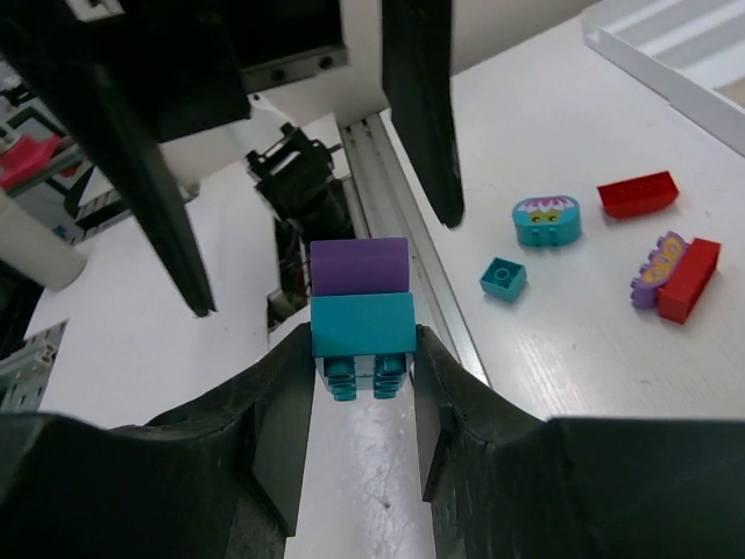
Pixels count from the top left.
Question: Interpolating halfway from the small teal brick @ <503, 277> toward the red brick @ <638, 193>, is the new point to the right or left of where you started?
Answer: right

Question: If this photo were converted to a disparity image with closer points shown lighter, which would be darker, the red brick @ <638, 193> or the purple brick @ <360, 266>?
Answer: the red brick

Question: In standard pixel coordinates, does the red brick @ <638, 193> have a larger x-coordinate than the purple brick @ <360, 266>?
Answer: yes

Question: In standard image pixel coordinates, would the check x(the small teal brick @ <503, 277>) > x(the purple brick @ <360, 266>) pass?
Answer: yes

